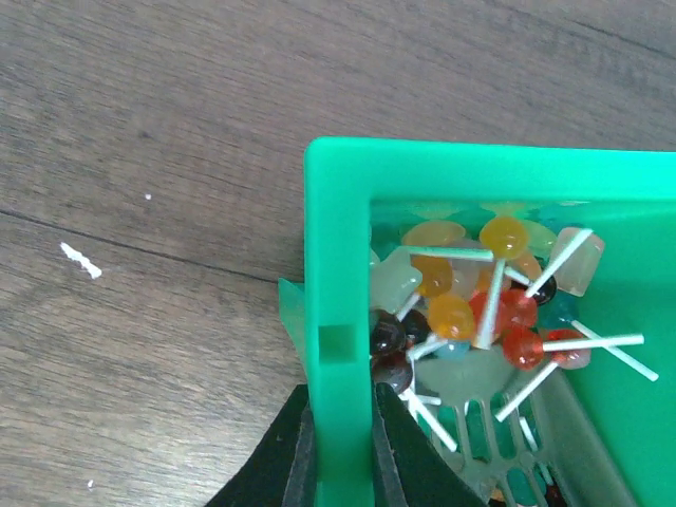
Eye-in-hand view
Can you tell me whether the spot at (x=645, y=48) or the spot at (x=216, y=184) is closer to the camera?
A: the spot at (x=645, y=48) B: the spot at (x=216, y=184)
B
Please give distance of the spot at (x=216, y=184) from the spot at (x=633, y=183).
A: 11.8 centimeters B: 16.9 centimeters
A
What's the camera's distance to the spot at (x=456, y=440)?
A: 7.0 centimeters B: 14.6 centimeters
B
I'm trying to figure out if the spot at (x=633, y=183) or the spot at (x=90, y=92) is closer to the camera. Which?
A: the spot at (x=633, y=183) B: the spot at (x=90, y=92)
A
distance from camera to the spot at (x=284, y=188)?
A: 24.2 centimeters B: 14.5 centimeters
B
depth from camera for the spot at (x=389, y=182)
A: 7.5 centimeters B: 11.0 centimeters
A
